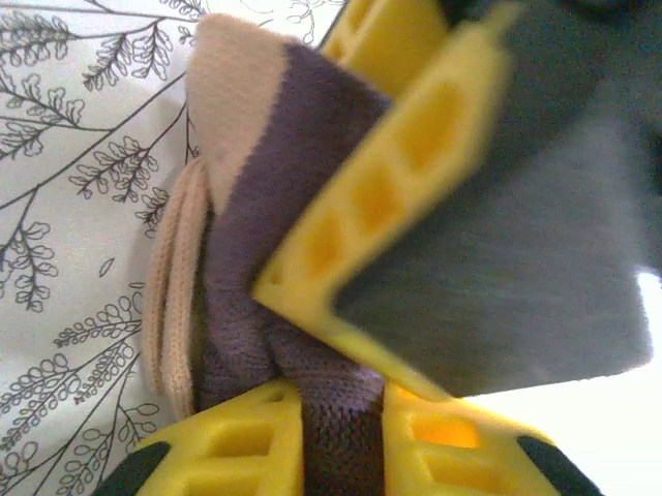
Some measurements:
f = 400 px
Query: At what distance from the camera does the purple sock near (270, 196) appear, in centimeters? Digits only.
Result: 7.7
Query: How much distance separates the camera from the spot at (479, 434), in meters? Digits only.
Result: 0.065
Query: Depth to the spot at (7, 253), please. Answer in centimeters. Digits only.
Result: 8.0
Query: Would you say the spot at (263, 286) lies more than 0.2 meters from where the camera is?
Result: no
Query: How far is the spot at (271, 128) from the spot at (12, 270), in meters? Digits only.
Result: 0.059
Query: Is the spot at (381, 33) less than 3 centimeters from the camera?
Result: no
